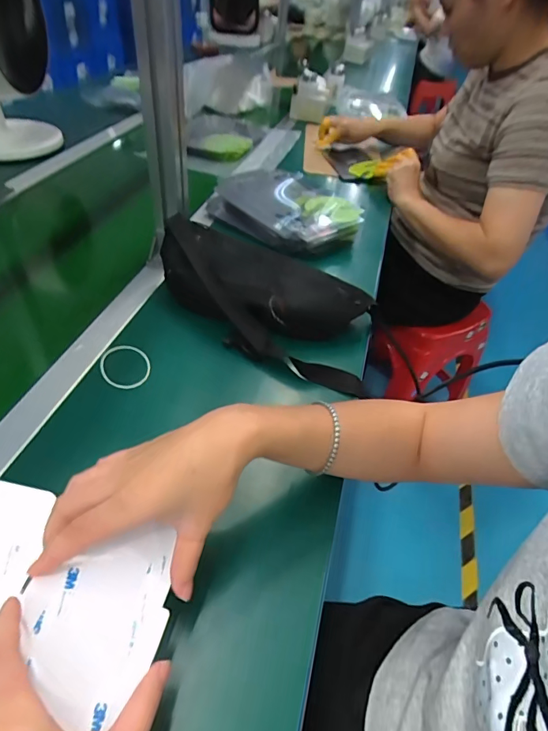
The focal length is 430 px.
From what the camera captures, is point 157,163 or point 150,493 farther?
point 157,163

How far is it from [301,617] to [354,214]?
59.1 centimetres

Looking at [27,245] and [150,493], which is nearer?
[150,493]

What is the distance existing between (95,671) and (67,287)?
864 millimetres

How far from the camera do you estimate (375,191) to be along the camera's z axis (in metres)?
0.88

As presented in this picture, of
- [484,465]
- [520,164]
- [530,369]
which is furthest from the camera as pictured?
[520,164]

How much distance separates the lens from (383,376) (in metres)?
1.33

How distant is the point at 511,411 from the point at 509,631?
0.441 feet

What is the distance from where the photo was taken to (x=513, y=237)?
0.74 metres

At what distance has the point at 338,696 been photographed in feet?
1.33

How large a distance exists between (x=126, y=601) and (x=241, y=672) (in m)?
0.10

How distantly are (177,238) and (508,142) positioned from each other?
57.2 cm

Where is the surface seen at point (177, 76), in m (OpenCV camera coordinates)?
(-0.102, -0.306, 0.453)

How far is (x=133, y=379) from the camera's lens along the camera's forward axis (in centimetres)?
46.4

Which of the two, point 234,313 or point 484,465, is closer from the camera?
point 484,465

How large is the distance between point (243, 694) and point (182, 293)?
0.41 metres

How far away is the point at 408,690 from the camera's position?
1.211 ft

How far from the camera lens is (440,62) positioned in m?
1.68

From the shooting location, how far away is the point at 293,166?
104.8 centimetres

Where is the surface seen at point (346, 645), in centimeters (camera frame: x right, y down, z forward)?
(7.5, 28.9, 44.0)

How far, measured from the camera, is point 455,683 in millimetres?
309

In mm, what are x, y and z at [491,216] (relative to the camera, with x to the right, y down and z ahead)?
(371, -253, 727)

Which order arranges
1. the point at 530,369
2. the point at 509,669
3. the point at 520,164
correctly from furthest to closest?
1. the point at 520,164
2. the point at 530,369
3. the point at 509,669
